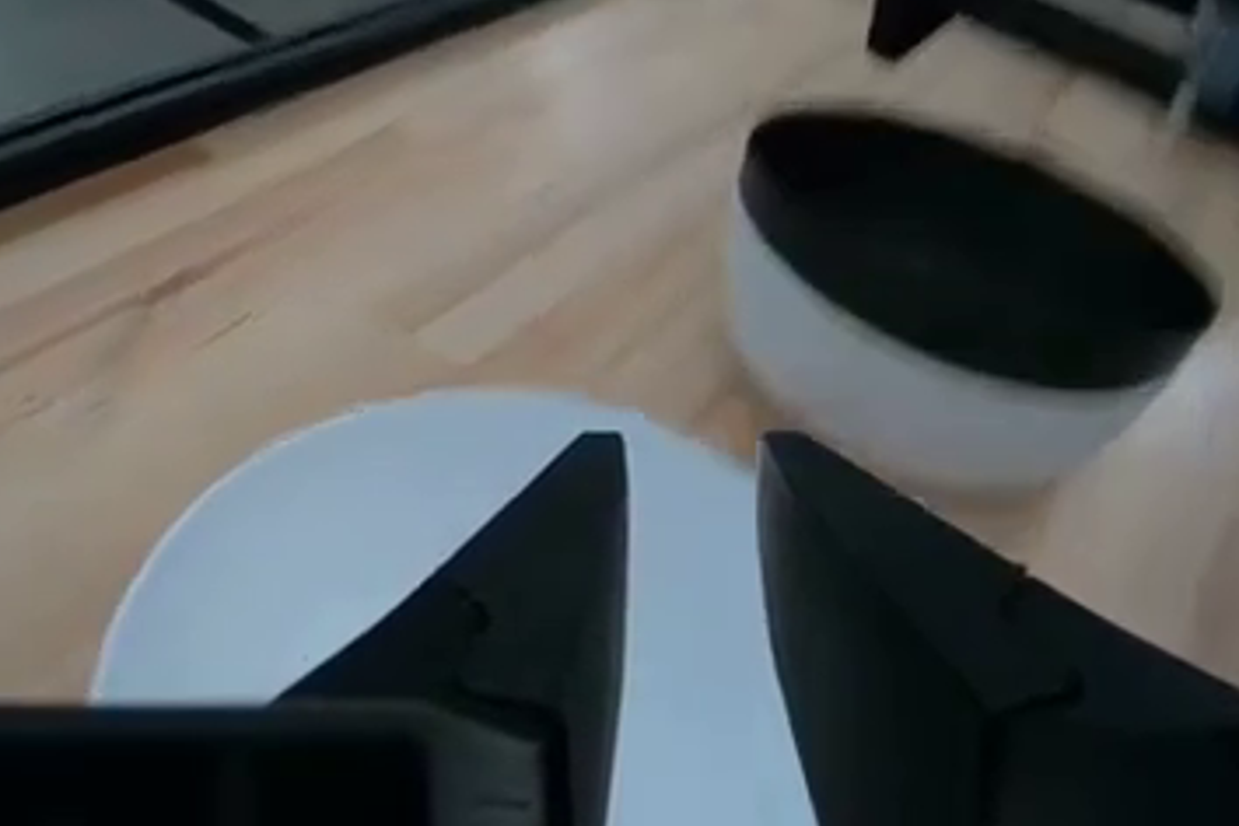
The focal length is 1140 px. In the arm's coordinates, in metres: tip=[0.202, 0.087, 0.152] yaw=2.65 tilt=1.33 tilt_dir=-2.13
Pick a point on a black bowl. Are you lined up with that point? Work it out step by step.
Black bowl: at (1058, 271)
Going straight down, the gripper lands: below the image
Gap right in the image ≈ 0.189 m
Gap up in the image ≈ 0.267 m
Image right, in the arm's axes = (cos(yaw), sin(yaw)) = (cos(2.65), sin(2.65)) = (-0.882, 0.472)
Image up, in the arm's axes = (-sin(yaw), cos(yaw)) = (-0.472, -0.882)
Move = gap right × image right + gap up × image up = 0.189 × (-0.882, 0.472) + 0.267 × (-0.472, -0.882) = (-0.293, -0.146) m
Goal = tip + move = (0.202, 0.087) + (-0.293, -0.146) = (-0.091, -0.059) m
Distance to move = √((-0.293)² + (-0.146)²) = 0.327 m
Lined up (within 0.02 m)? 0.327 ≥ 0.02, so no
